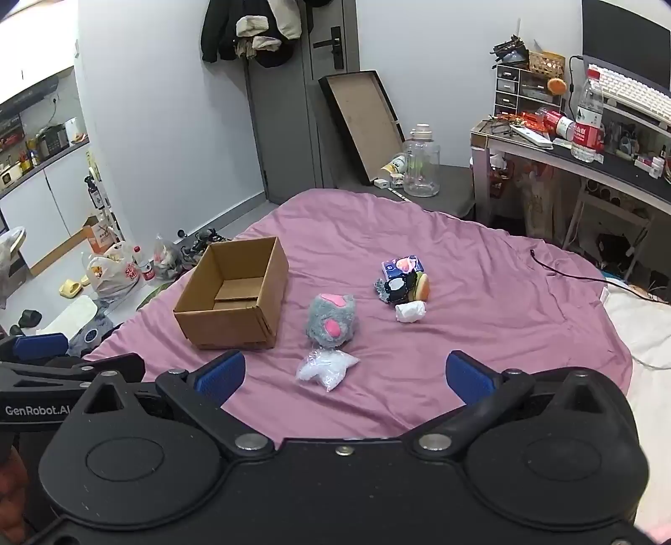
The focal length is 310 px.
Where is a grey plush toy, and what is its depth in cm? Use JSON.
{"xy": [329, 328], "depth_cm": 44.0}
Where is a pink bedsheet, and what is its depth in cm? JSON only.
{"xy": [495, 305], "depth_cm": 52.0}
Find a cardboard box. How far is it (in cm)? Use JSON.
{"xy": [229, 290], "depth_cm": 62.6}
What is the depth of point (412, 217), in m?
0.778
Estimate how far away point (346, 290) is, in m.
0.593
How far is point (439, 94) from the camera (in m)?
1.042
